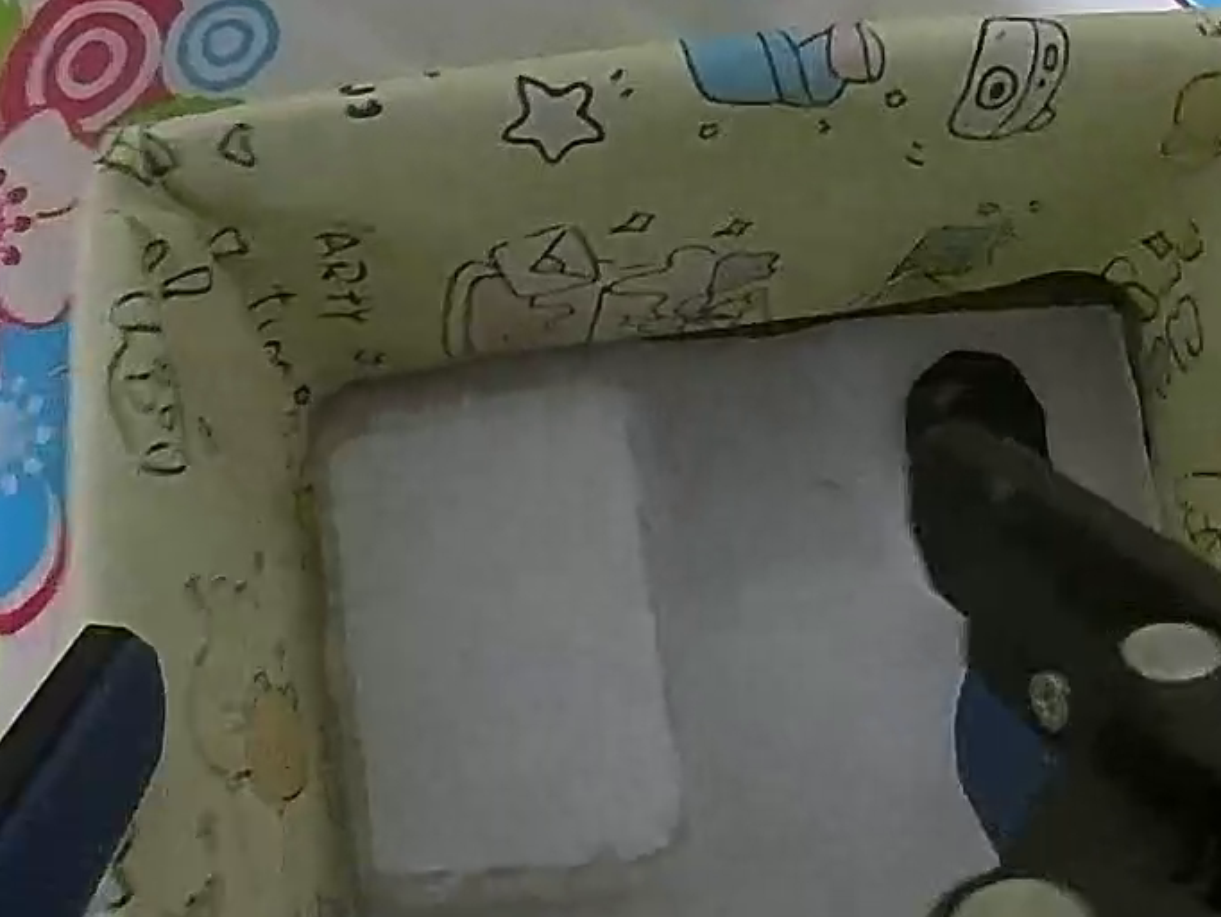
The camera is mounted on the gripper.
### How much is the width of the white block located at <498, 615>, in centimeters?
5.3 centimeters.

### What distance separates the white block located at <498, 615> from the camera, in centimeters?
17.6 centimeters.

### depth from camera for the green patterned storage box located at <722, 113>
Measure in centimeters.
14.3 centimeters.

